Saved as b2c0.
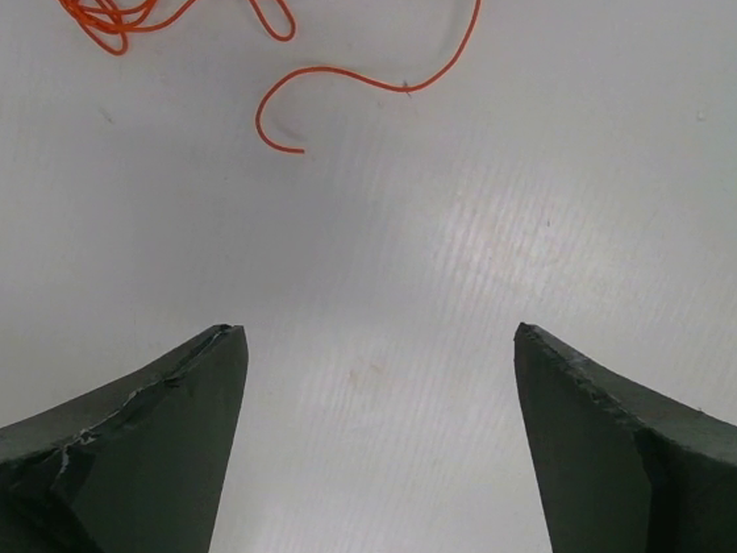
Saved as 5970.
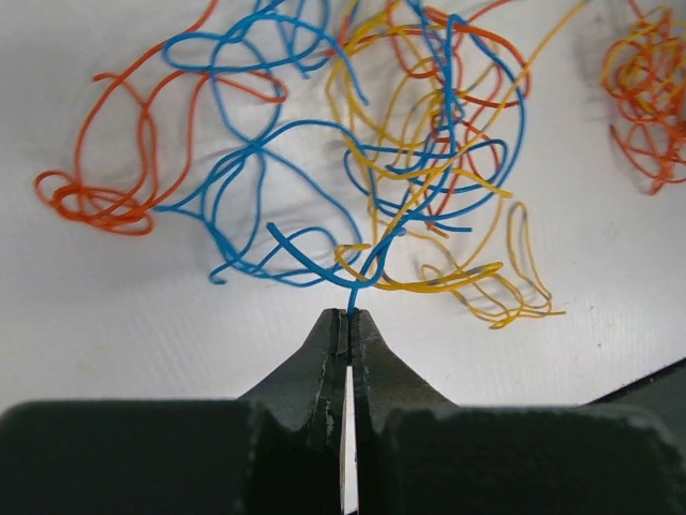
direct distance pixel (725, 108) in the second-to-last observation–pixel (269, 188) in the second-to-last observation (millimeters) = 214
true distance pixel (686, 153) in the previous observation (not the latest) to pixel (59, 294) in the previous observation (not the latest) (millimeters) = 302
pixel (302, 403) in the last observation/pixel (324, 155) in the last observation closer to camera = pixel (302, 403) in the last observation
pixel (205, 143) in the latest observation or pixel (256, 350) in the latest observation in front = pixel (205, 143) in the latest observation
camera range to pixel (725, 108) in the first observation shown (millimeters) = 256
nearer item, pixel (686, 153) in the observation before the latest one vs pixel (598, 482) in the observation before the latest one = pixel (598, 482) in the observation before the latest one
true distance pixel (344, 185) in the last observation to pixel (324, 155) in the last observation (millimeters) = 17
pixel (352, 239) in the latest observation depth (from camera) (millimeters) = 224
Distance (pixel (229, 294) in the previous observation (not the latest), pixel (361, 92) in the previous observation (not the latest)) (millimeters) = 111
